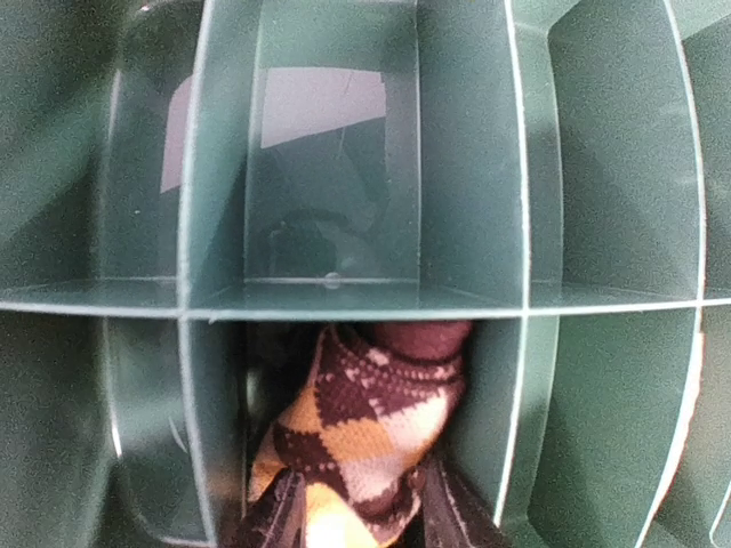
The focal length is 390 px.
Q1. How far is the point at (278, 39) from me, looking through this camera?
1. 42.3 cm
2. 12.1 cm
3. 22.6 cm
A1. 2. 12.1 cm

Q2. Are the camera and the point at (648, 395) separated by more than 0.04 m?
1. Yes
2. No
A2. 1. Yes

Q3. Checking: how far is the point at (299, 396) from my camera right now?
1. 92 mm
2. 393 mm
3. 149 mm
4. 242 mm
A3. 1. 92 mm

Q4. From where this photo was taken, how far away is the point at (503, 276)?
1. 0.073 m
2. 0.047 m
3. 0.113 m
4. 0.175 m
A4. 1. 0.073 m

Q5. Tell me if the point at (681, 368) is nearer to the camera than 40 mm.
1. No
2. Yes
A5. 1. No

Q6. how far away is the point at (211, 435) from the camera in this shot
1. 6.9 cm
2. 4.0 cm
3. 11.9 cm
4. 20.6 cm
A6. 1. 6.9 cm

